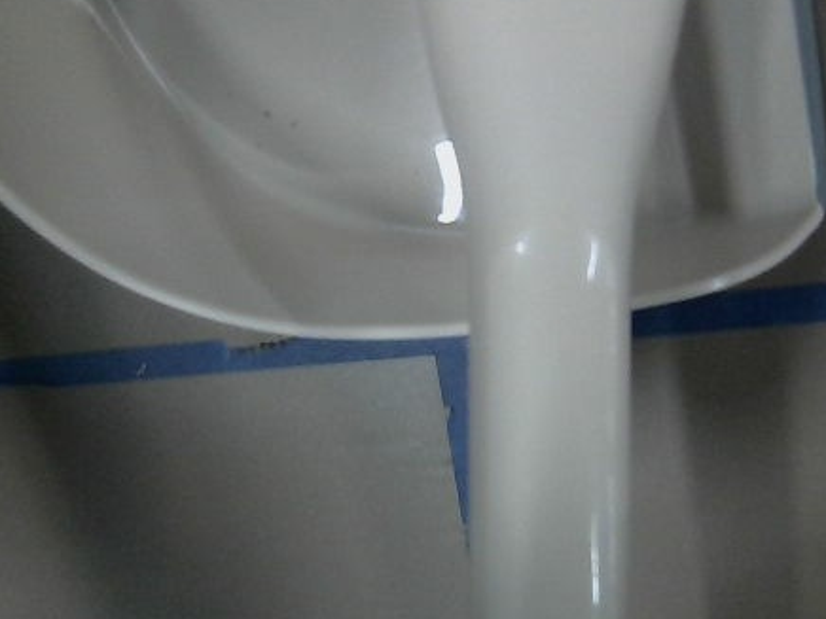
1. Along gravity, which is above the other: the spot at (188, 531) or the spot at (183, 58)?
The spot at (183, 58)
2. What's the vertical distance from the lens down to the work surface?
21.1 cm
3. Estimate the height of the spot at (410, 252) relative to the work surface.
2.9 cm
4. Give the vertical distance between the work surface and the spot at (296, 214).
3.1 cm
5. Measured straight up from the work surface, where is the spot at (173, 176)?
4.3 cm
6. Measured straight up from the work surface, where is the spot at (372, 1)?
1.5 cm
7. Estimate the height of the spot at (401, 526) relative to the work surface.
0.0 cm
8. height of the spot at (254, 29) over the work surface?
1.8 cm
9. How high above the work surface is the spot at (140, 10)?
2.6 cm
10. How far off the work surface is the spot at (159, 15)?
2.5 cm
